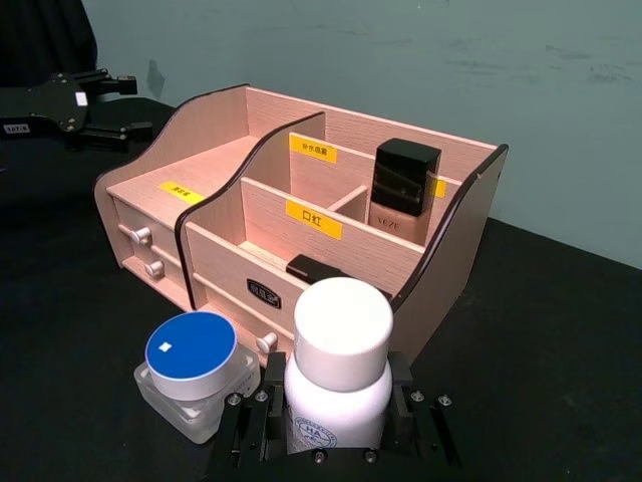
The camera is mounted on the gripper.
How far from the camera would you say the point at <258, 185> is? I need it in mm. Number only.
304
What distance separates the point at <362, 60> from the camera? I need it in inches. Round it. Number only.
20
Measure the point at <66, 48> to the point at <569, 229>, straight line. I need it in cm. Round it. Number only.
103
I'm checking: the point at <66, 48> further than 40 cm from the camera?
yes
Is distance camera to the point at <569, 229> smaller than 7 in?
no
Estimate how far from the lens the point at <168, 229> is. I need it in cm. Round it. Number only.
30
